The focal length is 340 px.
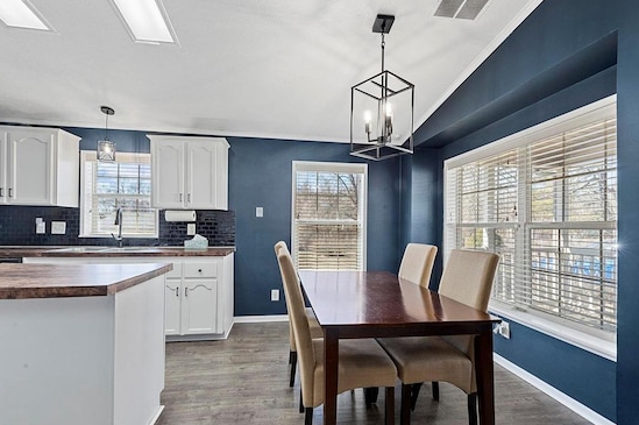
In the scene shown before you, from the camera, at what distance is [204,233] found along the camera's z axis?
3.96 m

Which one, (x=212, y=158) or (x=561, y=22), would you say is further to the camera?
(x=212, y=158)

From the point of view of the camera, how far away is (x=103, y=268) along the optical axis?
73.9 inches

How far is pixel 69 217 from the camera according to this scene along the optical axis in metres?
3.76

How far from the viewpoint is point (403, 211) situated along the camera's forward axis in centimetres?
427

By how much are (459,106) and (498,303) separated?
1769 mm

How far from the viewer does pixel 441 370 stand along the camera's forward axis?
1.72 m

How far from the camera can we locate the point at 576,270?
2.29 meters

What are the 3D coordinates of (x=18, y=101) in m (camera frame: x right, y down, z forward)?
(-2.93, -1.07, 3.39)

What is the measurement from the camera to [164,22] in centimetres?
243

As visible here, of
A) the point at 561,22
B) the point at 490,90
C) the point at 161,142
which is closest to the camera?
the point at 561,22

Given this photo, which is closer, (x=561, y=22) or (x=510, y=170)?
(x=561, y=22)

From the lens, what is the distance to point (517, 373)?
2.63 meters

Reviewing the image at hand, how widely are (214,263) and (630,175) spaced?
123 inches

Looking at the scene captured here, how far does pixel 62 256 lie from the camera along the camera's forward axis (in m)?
3.07

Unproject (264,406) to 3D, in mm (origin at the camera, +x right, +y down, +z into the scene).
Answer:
(-346, 1230, 2124)

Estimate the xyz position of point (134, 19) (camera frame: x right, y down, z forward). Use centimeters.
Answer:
(-128, -133, 243)

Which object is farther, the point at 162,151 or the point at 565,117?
the point at 162,151

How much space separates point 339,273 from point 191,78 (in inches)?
83.7

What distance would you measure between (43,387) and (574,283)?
2999 mm

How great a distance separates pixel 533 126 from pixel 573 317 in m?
1.40

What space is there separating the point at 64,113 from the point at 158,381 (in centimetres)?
305

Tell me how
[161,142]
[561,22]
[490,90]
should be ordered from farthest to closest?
[161,142] > [490,90] > [561,22]
